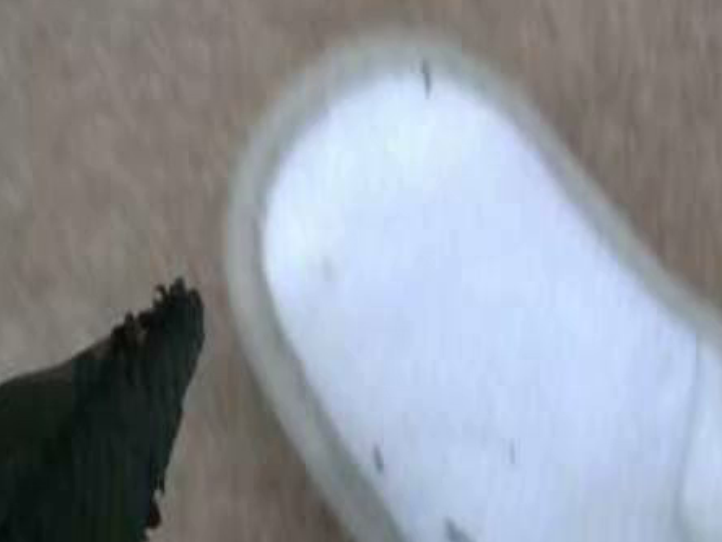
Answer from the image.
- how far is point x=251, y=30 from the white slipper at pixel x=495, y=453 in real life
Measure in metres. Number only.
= 0.12
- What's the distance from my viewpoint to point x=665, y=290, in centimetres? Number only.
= 18
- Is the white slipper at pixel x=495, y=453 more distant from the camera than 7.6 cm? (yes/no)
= Yes
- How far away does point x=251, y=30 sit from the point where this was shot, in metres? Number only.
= 0.23
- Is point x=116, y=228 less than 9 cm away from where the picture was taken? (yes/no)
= No
